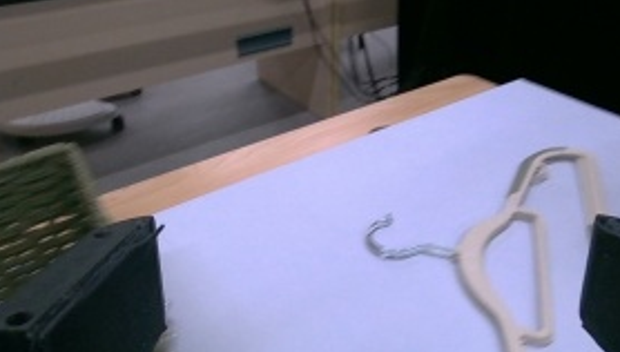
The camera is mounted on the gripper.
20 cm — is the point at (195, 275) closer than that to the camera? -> no
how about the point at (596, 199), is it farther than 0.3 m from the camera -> yes
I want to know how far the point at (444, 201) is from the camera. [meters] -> roughly 0.48 m
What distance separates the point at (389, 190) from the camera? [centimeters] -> roughly 50 cm
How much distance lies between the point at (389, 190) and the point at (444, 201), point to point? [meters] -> roughly 0.06 m
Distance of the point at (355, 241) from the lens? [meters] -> roughly 0.44 m
